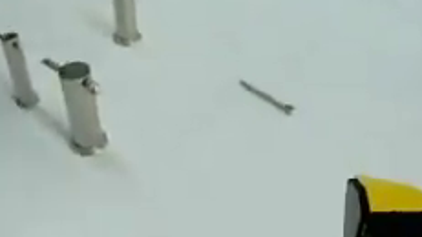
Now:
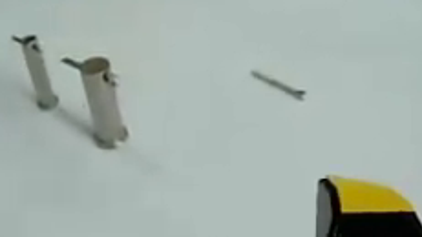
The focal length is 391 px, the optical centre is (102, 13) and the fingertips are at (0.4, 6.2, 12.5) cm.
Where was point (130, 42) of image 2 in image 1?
[118, 45]
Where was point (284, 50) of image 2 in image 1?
[275, 59]
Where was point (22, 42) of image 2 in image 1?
[3, 39]
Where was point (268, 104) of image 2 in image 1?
[254, 116]
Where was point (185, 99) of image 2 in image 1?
[169, 107]
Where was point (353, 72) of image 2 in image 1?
[345, 86]
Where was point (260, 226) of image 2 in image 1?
out of view
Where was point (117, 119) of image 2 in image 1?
[96, 126]
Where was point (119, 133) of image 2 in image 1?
[98, 140]
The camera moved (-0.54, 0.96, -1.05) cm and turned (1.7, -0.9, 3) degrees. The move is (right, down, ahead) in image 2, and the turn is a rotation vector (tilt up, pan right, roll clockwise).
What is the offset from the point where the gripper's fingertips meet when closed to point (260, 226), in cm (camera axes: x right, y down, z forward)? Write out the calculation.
In image 1: out of view, so can't triangulate
Estimated depth ≈ 18.2 cm
Right of the camera ≈ 8.8 cm
Down from the camera ≈ 12.0 cm
Offset = (right, down, depth) − fingertips = (8.8, 12.0, 18.2) − (0.4, 6.2, 12.5) = (8.4, 5.8, 5.7) cm
Between the fingers? no
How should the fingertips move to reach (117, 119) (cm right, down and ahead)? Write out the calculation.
In image 1: (96, 126)
Lens distortion: small
Without the rotation = (96, 126) rotated by (-1.7, 0.9, -3) degrees = (108, 139)
Shift in y = 139 − 119 = 20 px
Pixels from centre = 139 − 13 = 126 px
Depth = (focal length × move down − pixels from centre × move ahead) / shift = (391 × 0.96 − 126 × (-1.05)) / 20 = (375.36 − (-132.3)) / 20 = 507.66 / 20 = 25.4 cm
Right of the camera ≈ 1.0 cm
Down from the camera ≈ 7.1 cm
Offset = (right, down, depth) − fingertips = (1.0, 7.1, 25.4) − (0.4, 6.2, 12.5) = (0.6, 0.9, 12.9) cm
Between the fingers? no
